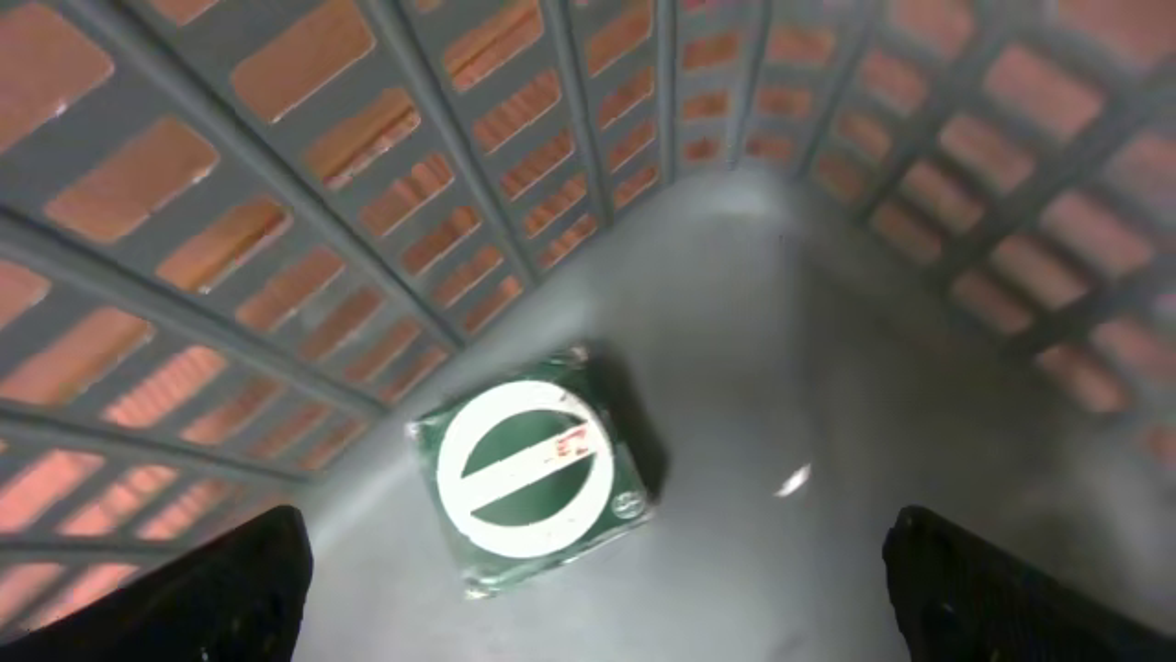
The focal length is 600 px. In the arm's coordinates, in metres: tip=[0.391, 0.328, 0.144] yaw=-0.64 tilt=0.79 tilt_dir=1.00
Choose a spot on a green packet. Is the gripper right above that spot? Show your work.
Green packet: pixel (537, 490)
Going straight down, the gripper lands at: (610, 540)
Gap right in the picture ≈ -0.024 m
Gap up in the picture ≈ 0.016 m
Picture right, in the arm's axes = (cos(yaw), sin(yaw)) = (cos(-0.64), sin(-0.64)) = (0.802, -0.597)
Picture up, in the arm's axes = (-sin(yaw), cos(yaw)) = (0.597, 0.802)
Move = gap right × picture right + gap up × picture up = -0.024 × (0.802, -0.597) + 0.016 × (0.597, 0.802) = (-0.010, 0.027) m
Target = tip + move = (0.391, 0.328) + (-0.010, 0.027) = (0.381, 0.355) m
Distance to move = √((-0.010)² + 0.027²) = 0.029 m
Lined up (within 0.02 m)? 0.029 ≥ 0.02, so no
